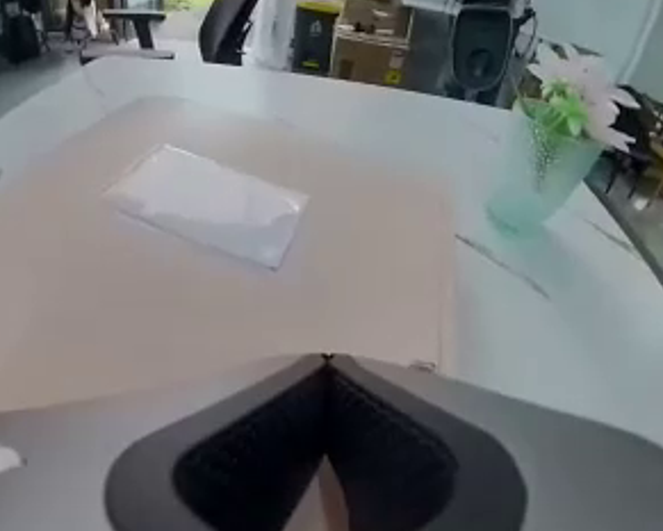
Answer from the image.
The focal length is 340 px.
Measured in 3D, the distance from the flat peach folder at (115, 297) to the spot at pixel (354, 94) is 394 millimetres.
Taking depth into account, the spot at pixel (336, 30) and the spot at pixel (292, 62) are 740 millimetres apart.
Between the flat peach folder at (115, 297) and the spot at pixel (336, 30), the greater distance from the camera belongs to the spot at pixel (336, 30).
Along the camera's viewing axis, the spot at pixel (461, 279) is 222 millimetres out.
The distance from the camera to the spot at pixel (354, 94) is 431 millimetres.
